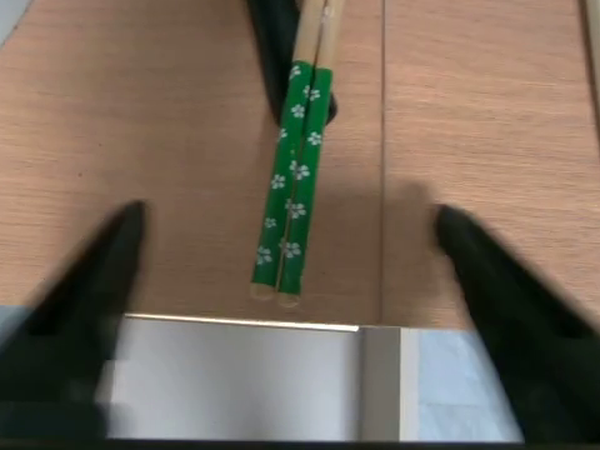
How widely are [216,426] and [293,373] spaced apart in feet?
0.37

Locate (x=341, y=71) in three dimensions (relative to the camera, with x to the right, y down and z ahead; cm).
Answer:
(1.6, -5.9, 15.9)

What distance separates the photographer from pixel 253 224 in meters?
0.14

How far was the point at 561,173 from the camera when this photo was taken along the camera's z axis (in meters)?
0.17

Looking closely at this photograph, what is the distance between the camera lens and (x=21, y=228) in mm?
131

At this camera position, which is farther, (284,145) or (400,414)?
(400,414)

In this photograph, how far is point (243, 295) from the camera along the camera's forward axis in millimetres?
138

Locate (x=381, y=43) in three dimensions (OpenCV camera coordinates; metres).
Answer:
(0.032, -0.072, 0.165)

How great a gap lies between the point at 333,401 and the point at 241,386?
0.11 meters

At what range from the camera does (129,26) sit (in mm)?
149

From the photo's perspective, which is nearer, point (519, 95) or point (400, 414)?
point (519, 95)

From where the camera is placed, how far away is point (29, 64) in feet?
0.45

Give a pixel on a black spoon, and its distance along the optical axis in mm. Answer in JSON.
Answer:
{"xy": [271, 63], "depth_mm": 143}

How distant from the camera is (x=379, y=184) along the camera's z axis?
0.15 metres

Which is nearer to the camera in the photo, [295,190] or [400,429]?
[295,190]

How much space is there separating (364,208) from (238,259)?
0.05 m

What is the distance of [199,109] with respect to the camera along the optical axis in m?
0.15
